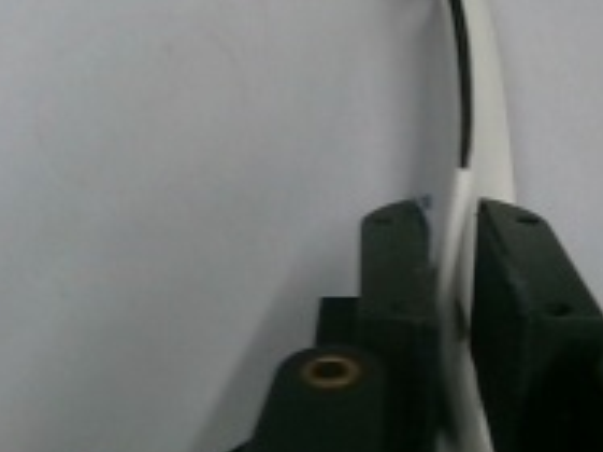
**Question:** dist the surface at (43, 72) to the surface at (178, 166)?
[A] 7.3 cm
[B] 3.4 cm
[C] 15.9 cm
[D] 1.6 cm
**Answer:** B

**Question:** When you look at this photo, can you tell me which of the two, the surface at (124, 8) or the surface at (185, 443), is positioned farther away from the camera that took it?
[A] the surface at (185, 443)
[B] the surface at (124, 8)
**Answer:** B

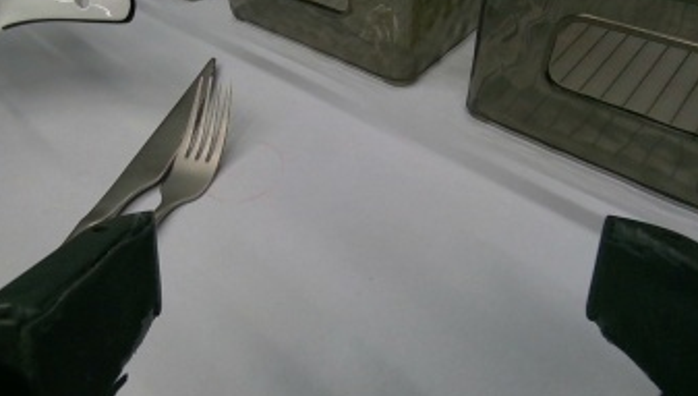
**Question:** dist the surface at (649, 287) to the surface at (508, 256)?
[A] 2.6 cm
[B] 9.1 cm
[C] 4.9 cm
[D] 17.1 cm
**Answer:** B

**Question:** When you look at this photo, can you tell me which of the two, the surface at (599, 158) or the surface at (649, 287), is positioned farther away from the camera that took it?
[A] the surface at (599, 158)
[B] the surface at (649, 287)
**Answer:** A

